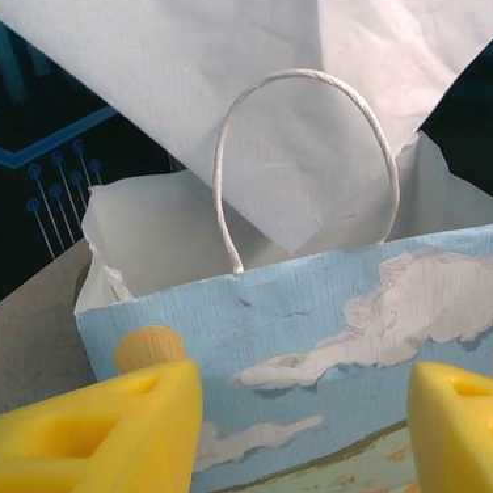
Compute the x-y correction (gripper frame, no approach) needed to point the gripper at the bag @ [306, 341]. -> The gripper should go 0.1 centimeters to the right and 9.7 centimeters down.
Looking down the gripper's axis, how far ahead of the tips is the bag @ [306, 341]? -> Around 11.8 centimeters to go.
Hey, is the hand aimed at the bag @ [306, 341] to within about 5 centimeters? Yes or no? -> No
